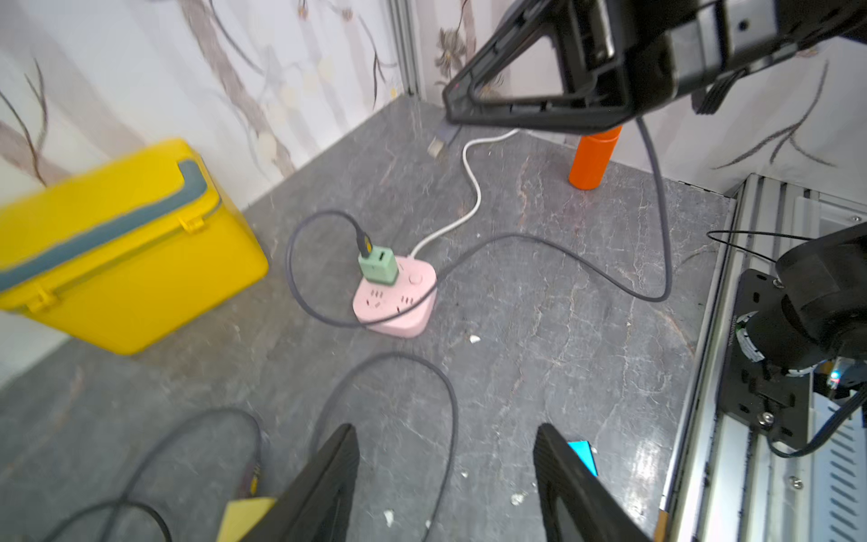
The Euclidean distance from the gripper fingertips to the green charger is 11.4 inches.
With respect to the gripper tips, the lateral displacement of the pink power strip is 2.0 inches left.
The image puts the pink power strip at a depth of 14.9 inches.
